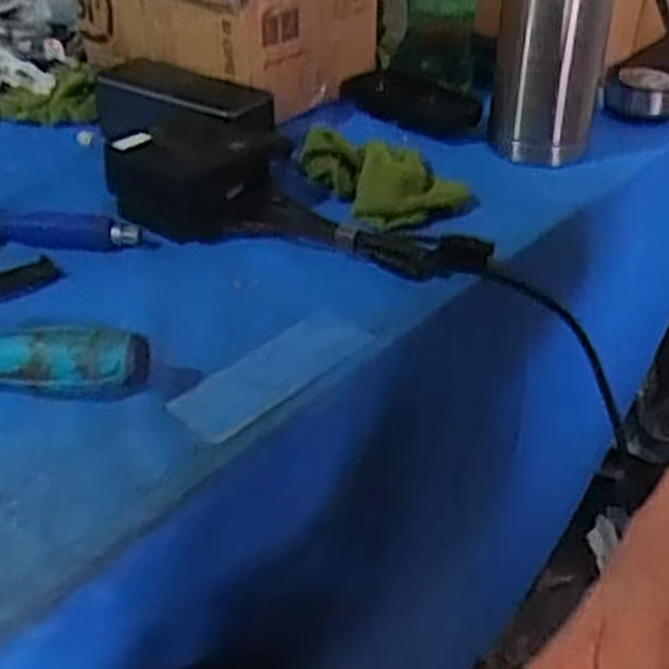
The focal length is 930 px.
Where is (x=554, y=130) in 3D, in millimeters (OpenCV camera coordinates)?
(163, -151, 673)

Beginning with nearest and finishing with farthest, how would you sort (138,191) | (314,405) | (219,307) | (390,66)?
1. (314,405)
2. (219,307)
3. (138,191)
4. (390,66)

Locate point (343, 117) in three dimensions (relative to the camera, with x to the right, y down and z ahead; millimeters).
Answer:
(8, -171, 731)

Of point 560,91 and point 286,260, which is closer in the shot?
point 286,260

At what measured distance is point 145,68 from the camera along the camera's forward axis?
69.2 centimetres

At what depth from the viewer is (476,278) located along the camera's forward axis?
0.554 metres

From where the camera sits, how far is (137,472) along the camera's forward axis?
421 millimetres

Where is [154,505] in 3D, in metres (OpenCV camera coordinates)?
(-0.076, 0.072, 0.410)

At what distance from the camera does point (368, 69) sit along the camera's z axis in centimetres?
79.1

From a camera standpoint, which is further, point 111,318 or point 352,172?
point 352,172

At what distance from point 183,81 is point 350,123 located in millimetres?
138

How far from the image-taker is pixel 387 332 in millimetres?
512

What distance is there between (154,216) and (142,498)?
0.777ft

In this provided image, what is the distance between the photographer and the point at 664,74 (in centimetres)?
75.4

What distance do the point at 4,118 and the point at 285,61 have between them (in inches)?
8.61

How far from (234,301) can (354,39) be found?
12.94 inches

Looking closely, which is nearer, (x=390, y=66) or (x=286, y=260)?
(x=286, y=260)

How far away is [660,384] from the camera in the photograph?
1000mm

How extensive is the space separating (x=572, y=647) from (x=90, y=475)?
0.228 metres

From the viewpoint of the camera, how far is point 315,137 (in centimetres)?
64.2

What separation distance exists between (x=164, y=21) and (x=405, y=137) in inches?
7.90

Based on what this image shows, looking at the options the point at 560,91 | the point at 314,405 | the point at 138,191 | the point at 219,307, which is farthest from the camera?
the point at 560,91

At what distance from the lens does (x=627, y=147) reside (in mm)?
706
